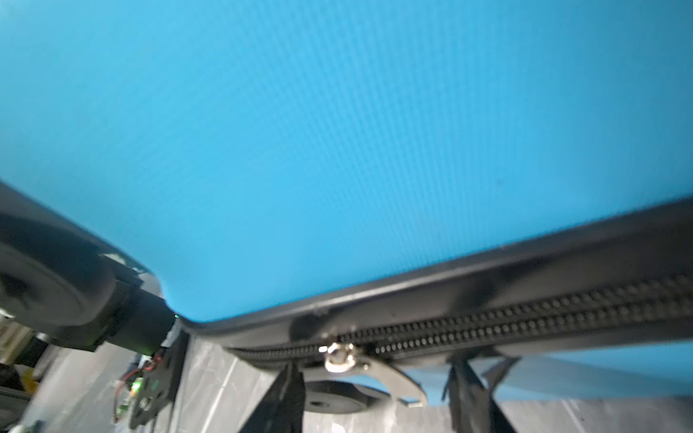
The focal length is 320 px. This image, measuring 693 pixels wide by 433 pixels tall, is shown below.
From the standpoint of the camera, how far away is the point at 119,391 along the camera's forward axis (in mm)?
500

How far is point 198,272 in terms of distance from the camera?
80mm

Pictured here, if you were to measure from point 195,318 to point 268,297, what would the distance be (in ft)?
0.104

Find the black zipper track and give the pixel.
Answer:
(590, 308)

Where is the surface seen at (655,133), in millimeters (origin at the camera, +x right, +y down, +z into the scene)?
(39, -10, 37)

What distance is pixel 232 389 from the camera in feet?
1.064

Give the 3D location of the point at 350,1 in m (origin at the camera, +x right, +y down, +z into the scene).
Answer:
(0.001, -0.024, 0.037)

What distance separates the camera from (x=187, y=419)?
0.348 metres

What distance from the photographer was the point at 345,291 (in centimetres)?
7.2

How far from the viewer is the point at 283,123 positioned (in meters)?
0.046

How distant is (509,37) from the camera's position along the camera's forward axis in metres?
0.035

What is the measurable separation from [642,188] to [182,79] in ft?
0.214

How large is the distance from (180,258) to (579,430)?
0.554 ft

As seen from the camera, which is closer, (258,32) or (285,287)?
(258,32)

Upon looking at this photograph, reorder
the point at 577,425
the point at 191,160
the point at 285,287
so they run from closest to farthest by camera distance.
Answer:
the point at 191,160 < the point at 285,287 < the point at 577,425

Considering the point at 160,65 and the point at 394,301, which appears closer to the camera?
the point at 160,65

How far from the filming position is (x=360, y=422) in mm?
212

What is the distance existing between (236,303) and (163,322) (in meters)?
0.454
